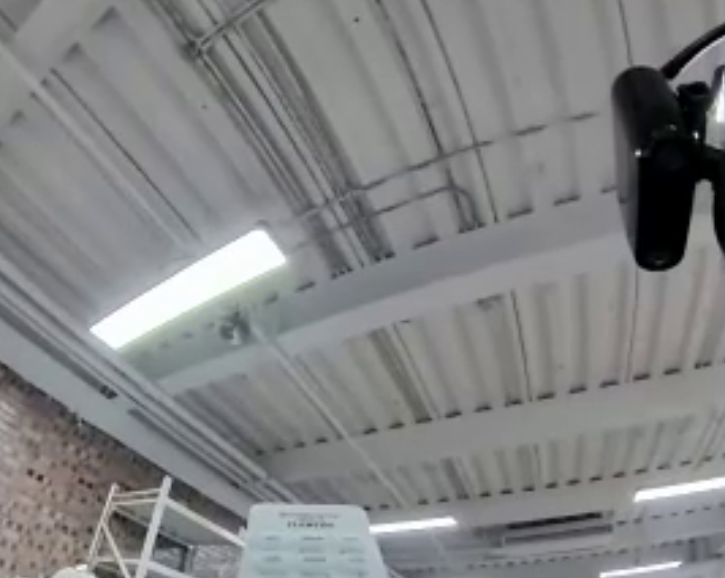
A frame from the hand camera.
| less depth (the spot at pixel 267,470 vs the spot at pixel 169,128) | the spot at pixel 169,128 |
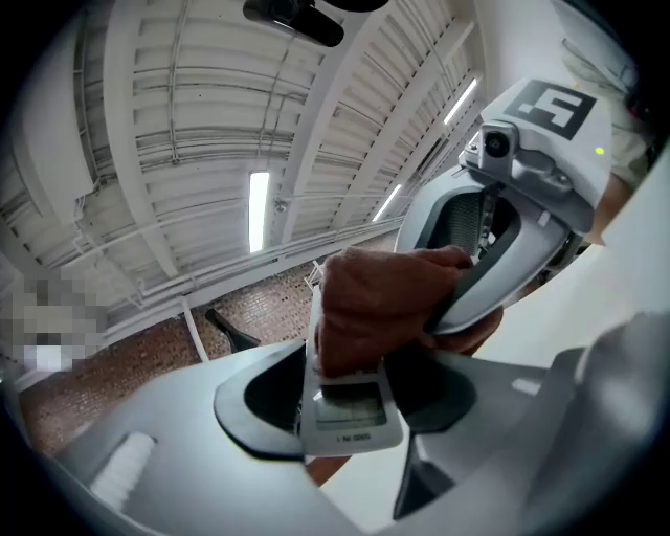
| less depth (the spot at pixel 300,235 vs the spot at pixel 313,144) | the spot at pixel 313,144 |
